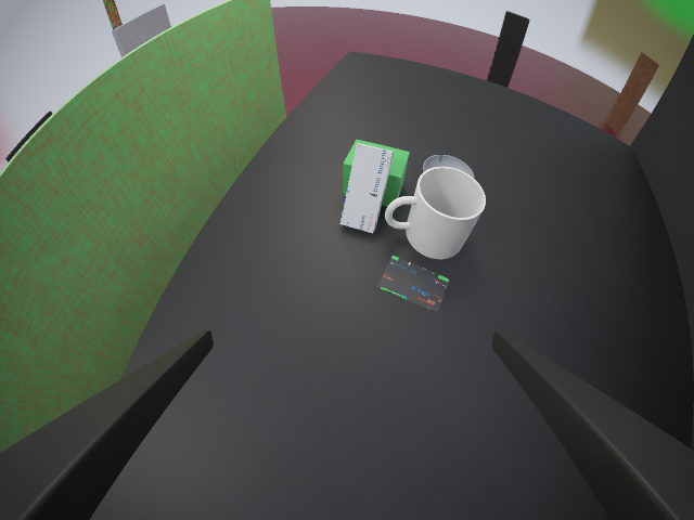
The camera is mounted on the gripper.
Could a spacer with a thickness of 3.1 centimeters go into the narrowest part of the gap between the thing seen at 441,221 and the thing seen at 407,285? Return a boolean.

False

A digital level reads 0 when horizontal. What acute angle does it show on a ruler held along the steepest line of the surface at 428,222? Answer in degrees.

90

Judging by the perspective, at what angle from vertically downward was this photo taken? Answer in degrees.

30

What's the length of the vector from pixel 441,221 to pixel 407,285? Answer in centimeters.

9.8

